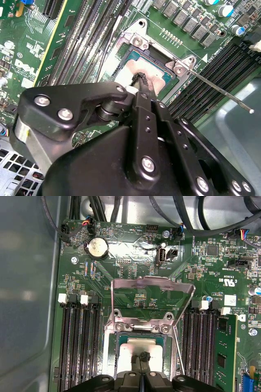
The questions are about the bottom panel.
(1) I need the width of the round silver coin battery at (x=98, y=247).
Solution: A grasp on the round silver coin battery at (x=98, y=247) requires a jaw opening of about 23mm.
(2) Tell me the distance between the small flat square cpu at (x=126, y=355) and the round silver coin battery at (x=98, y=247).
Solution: The small flat square cpu at (x=126, y=355) and the round silver coin battery at (x=98, y=247) are 113mm apart.
